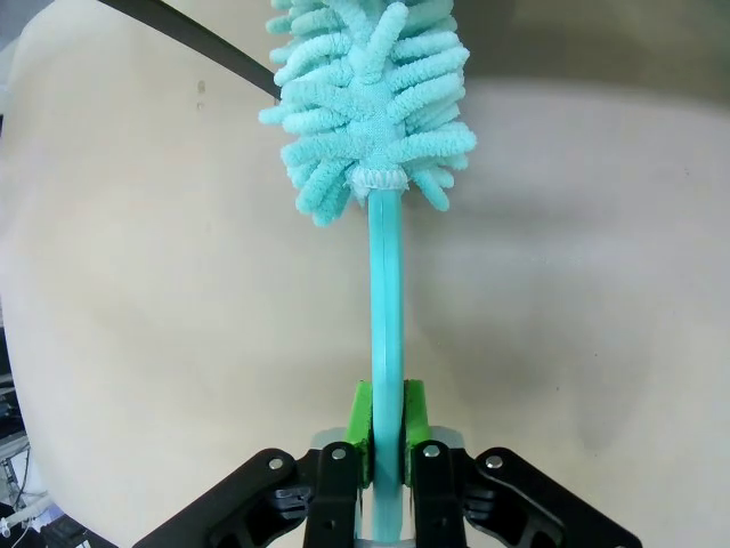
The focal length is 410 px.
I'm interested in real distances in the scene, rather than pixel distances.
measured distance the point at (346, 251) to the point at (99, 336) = 22.9 cm
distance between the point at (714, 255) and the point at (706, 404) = 8.7 cm
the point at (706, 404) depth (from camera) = 17.2 cm
